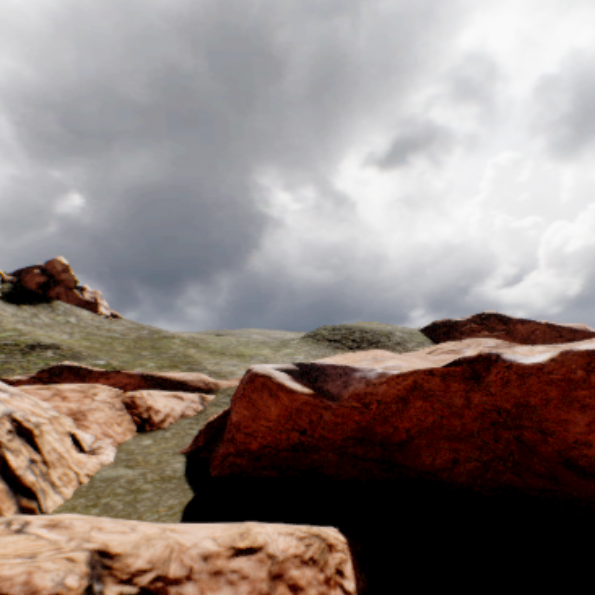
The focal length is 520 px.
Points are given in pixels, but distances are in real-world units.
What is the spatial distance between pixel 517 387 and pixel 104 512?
58.1 ft

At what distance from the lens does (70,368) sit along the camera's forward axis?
1620 inches

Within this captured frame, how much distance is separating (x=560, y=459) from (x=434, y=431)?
17.0 feet

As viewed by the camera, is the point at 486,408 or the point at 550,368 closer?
the point at 550,368

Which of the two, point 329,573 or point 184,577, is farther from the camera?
point 329,573

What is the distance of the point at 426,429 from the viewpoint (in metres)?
21.4

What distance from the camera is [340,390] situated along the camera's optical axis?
2289 centimetres

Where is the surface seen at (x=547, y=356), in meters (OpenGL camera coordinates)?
(9.42, -2.30, -18.33)

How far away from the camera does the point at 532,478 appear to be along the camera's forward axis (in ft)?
66.0

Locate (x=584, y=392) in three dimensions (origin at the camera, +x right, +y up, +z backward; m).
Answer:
(10.61, -3.56, -17.63)

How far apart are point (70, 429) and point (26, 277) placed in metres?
56.4

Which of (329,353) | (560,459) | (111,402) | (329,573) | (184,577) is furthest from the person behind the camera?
(329,353)

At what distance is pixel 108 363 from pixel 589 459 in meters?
44.6

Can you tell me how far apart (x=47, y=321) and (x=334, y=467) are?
5649cm

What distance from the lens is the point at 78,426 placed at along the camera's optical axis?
30885 mm

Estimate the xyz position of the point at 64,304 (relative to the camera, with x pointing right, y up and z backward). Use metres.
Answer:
(-30.70, -1.83, -75.71)

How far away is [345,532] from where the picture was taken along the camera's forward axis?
17.1 meters

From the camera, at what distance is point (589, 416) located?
1775 centimetres

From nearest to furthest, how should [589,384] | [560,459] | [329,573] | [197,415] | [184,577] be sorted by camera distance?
1. [184,577]
2. [329,573]
3. [589,384]
4. [560,459]
5. [197,415]

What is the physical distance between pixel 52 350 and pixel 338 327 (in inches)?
1344

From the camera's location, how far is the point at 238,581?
13.6 metres

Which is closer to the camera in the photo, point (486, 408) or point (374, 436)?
point (486, 408)

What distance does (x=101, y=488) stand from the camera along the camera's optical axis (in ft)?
81.7
